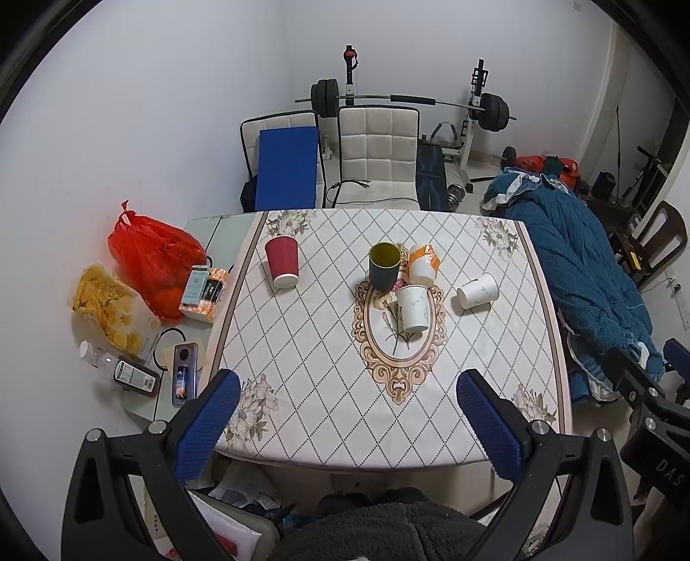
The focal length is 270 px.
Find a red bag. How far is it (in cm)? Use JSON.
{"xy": [154, 254], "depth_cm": 55.1}
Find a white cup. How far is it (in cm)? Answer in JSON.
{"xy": [413, 300], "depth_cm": 55.7}
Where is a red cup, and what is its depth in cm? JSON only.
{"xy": [281, 248], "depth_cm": 63.9}
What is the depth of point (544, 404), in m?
0.461
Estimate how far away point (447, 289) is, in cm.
64.0
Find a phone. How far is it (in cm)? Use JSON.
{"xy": [185, 380], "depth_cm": 53.5}
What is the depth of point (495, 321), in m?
0.586
